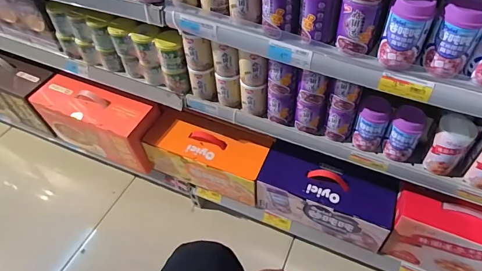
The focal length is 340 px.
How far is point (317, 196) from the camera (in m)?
0.821
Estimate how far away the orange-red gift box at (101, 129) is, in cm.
100.7
